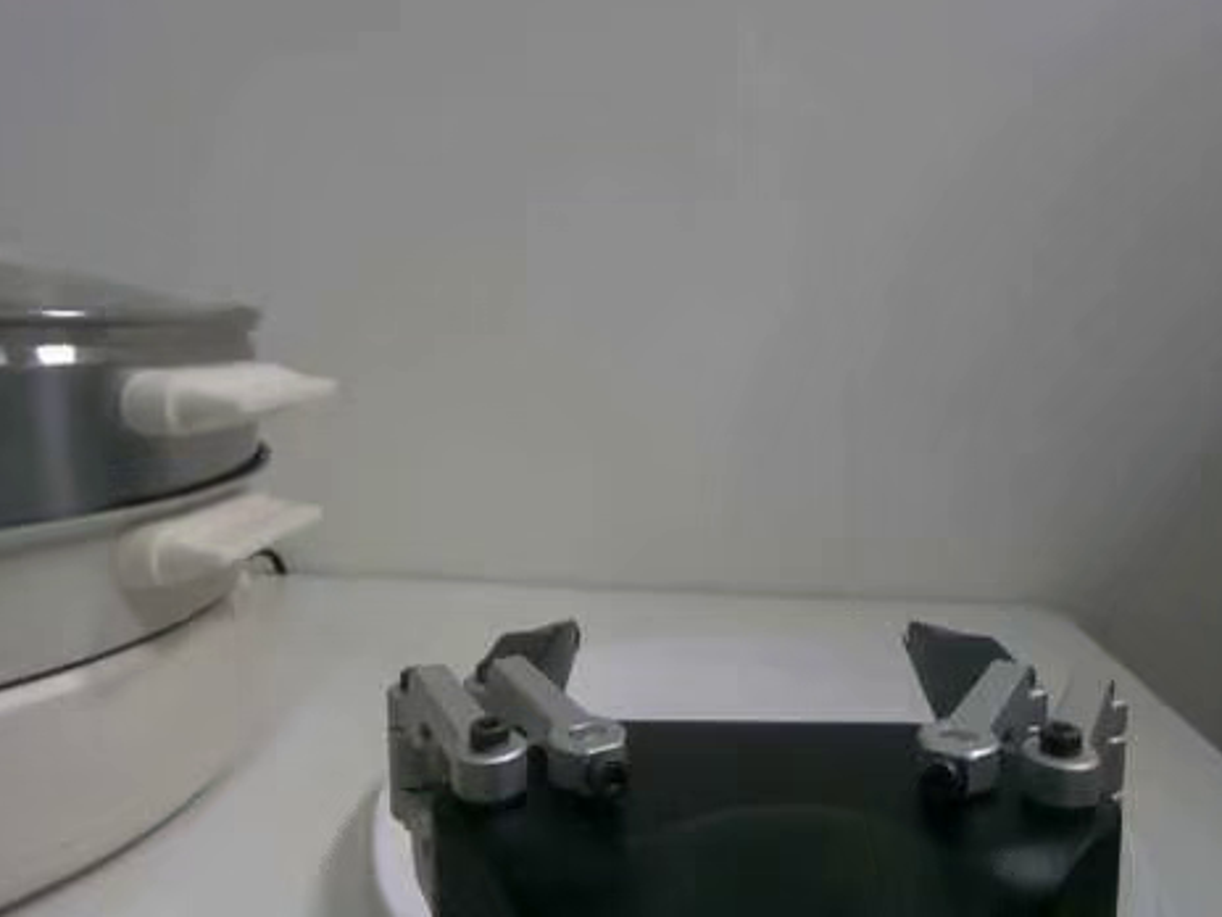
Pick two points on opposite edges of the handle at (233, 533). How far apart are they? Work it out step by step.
True span ≈ 8.7 cm
Endpoints: (117, 569), (316, 508)
Apparent span = √((316 − 117)² + (569 − 508)²) = 208 px
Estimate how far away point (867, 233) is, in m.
0.658
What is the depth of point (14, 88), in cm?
64.7
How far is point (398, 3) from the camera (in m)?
0.632
